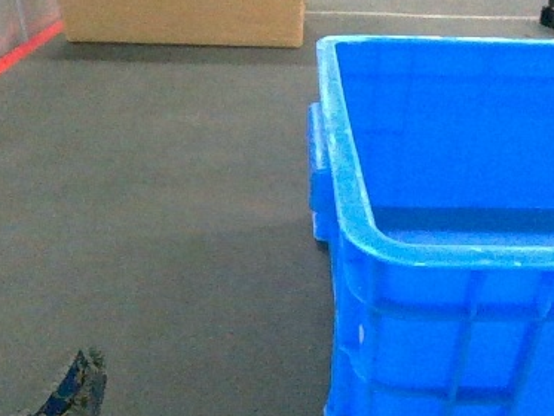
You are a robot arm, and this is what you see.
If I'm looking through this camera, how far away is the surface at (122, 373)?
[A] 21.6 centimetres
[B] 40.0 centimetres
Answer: B
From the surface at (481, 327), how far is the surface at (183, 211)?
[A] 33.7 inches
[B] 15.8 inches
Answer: B
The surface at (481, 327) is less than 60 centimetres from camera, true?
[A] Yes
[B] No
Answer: A
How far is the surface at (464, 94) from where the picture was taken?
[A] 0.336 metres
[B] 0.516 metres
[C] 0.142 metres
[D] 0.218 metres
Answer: B
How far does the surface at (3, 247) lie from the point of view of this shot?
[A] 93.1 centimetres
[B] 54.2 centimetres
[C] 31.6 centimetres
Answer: B
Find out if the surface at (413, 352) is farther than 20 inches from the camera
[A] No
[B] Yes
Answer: A
